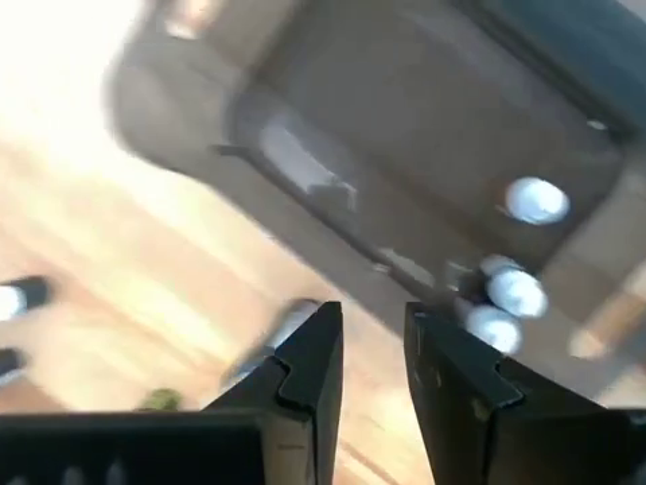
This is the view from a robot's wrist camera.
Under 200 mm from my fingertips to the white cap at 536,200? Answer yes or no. Yes
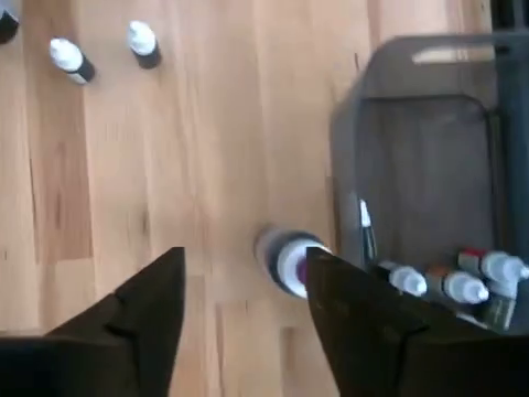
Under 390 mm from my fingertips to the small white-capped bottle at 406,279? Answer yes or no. Yes
